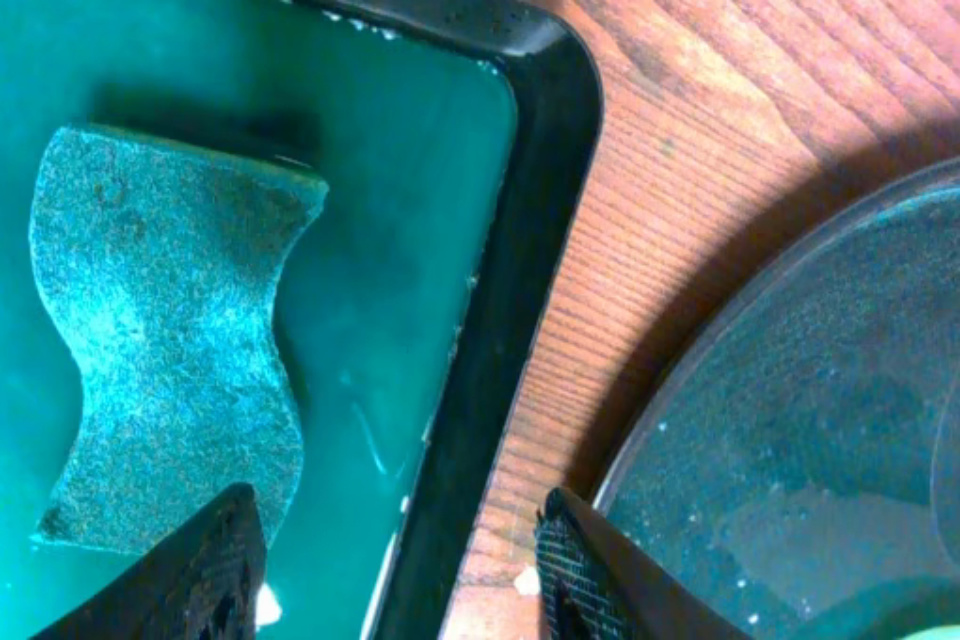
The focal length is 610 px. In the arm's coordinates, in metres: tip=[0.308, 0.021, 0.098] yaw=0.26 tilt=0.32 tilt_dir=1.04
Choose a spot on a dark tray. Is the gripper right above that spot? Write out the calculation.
Dark tray: pixel (484, 27)
Spot straight below the gripper: (319, 332)
Gap right in the image ≈ 0.046 m
Gap up in the image ≈ 0.091 m
Image right, in the arm's axes = (cos(yaw), sin(yaw)) = (cos(0.26), sin(0.26)) = (0.966, 0.257)
Image up, in the arm's axes = (-sin(yaw), cos(yaw)) = (-0.257, 0.966)
Move = gap right × image right + gap up × image up = 0.046 × (0.966, 0.257) + 0.091 × (-0.257, 0.966) = (0.021, 0.100) m
Target = tip + move = (0.308, 0.021) + (0.021, 0.100) = (0.329, 0.121) m
Length of the move = √(0.021² + 0.100²) = 0.102 m
Lined up (within 0.02 m)? 0.102 ≥ 0.02, so no
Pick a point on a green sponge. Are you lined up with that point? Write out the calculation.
Green sponge: pixel (172, 219)
Spot straight below the gripper: (319, 332)
Gap right in the image ≈ -0.039 m
Gap up in the image ≈ 0.039 m
Image right, in the arm's axes = (cos(yaw), sin(yaw)) = (cos(0.26), sin(0.26)) = (0.966, 0.257)
Image up, in the arm's axes = (-sin(yaw), cos(yaw)) = (-0.257, 0.966)
Move = gap right × image right + gap up × image up = -0.039 × (0.966, 0.257) + 0.039 × (-0.257, 0.966) = (-0.048, 0.028) m
Target = tip + move = (0.308, 0.021) + (-0.048, 0.028) = (0.260, 0.049) m
Length of the move = √((-0.048)² + 0.028²) = 0.056 m
Lined up (within 0.02 m)? 0.056 ≥ 0.02, so no
